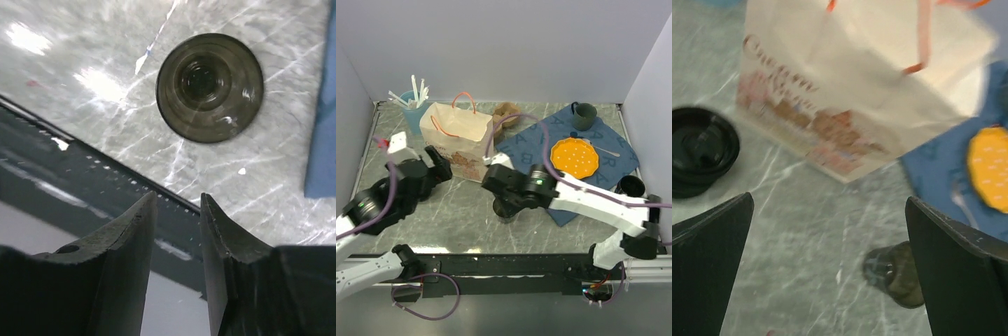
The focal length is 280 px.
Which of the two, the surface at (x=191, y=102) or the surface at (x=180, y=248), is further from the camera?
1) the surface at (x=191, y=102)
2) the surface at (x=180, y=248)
2) the surface at (x=180, y=248)
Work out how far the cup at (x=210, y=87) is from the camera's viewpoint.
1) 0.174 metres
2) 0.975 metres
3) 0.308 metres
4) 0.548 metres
3) 0.308 metres
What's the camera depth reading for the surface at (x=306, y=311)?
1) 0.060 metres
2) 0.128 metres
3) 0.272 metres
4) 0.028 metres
4) 0.028 metres
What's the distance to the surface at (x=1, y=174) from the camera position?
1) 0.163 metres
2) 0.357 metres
2) 0.357 metres
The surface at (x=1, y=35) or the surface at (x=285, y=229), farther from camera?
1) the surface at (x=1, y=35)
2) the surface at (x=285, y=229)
2) the surface at (x=285, y=229)
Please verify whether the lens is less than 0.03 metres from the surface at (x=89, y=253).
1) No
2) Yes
1) No
